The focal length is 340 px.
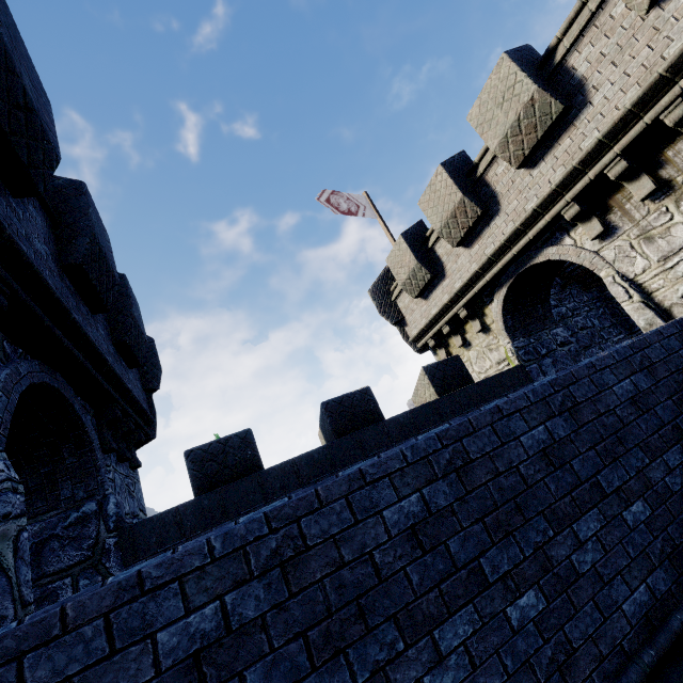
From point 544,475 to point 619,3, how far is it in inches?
298

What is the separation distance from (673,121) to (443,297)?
243 inches

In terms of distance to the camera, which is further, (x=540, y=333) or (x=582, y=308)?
(x=582, y=308)

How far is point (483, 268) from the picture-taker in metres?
9.26

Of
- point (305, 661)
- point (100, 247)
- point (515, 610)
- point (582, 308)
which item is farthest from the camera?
point (582, 308)

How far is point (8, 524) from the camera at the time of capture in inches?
109

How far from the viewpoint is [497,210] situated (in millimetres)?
8438

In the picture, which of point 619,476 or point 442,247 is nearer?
point 619,476

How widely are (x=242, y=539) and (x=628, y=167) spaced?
8.30 m

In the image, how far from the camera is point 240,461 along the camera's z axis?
22.7 feet

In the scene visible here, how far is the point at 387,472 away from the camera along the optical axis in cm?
331

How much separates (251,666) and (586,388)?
4.71 metres

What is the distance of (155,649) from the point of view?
2330 millimetres

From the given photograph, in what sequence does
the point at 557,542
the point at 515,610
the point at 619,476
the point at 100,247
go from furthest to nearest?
the point at 100,247 → the point at 619,476 → the point at 557,542 → the point at 515,610

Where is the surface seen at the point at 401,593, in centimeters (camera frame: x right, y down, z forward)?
(51, 212, 287)

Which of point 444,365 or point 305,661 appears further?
point 444,365

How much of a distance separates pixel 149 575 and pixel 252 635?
0.87m

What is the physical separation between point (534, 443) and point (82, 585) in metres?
6.54

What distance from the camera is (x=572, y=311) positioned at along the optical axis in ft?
44.1

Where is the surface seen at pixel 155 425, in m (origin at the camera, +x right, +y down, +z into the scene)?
(-5.13, 2.31, 9.41)

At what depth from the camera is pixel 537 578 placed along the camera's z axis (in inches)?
127

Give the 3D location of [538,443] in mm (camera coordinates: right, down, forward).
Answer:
(2259, 1169, 3918)

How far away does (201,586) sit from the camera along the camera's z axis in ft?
8.36
